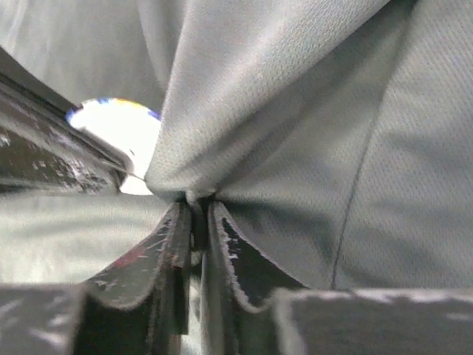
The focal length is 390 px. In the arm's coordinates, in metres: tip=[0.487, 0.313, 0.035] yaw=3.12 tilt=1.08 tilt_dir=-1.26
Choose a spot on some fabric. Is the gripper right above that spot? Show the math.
Fabric: at (362, 67)
Spot straight below the gripper: (203, 210)
Offset right in the picture ~ 0.061 m
Offset up in the picture ~ 0.045 m
Picture right, in the arm's axes = (cos(yaw), sin(yaw)) = (cos(3.12), sin(3.12)) = (-1.000, 0.022)
Picture up, in the arm's axes = (-sin(yaw), cos(yaw)) = (-0.022, -1.000)
Move = offset right * picture right + offset up * picture up = 0.061 * (-1.000, 0.022) + 0.045 * (-0.022, -1.000) = (-0.062, -0.044) m
New position = tip + move = (0.487, 0.313) + (-0.062, -0.044) = (0.425, 0.269) m
Length of the move = sqrt((-0.062)**2 + (-0.044)**2) = 0.076 m
Lined up (within 0.02 m)? 0.076 >= 0.02, so no
